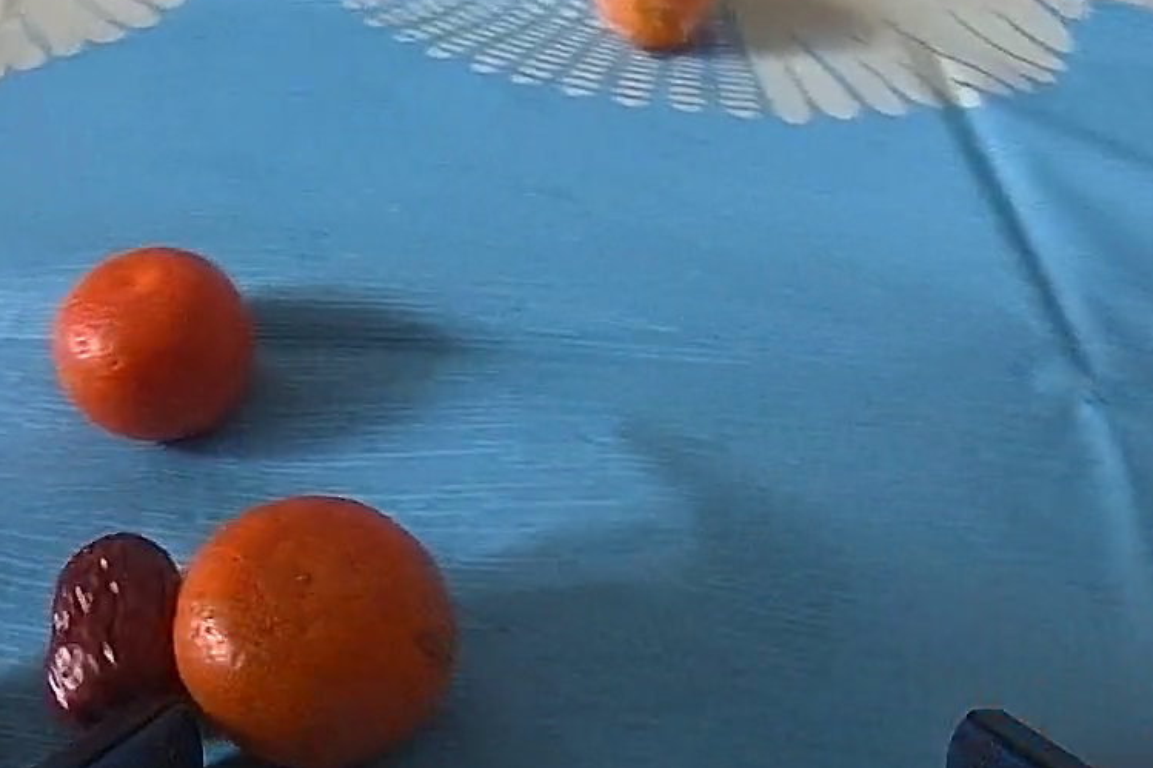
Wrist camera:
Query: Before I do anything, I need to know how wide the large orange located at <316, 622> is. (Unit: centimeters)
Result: 3.5 cm
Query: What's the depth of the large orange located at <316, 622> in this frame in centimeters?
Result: 13.3 cm
